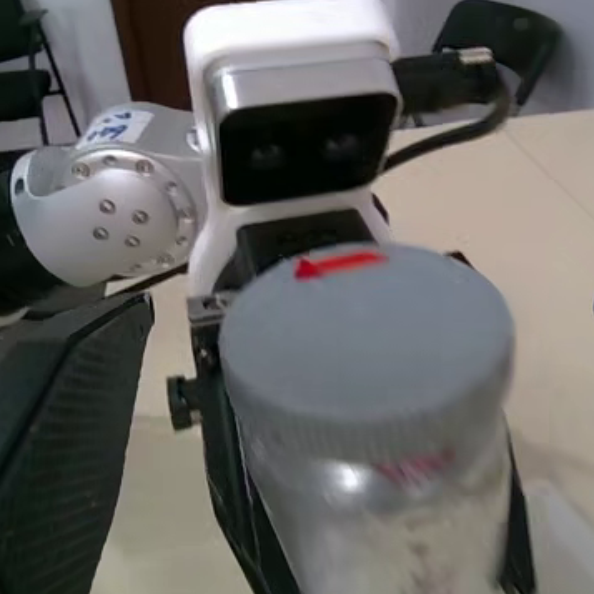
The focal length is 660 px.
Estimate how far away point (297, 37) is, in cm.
14.5
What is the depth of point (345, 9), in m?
0.15
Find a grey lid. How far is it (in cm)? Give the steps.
Pixel: (375, 363)
Opposite edges: (222, 352), (511, 352)
Apparent span = 511 - 222 = 289 px
Real span: about 4.3 cm
Distance = focal length * real span / apparent span = 660 * 4.3 / 289 = 9.8 cm
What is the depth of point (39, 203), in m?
0.24
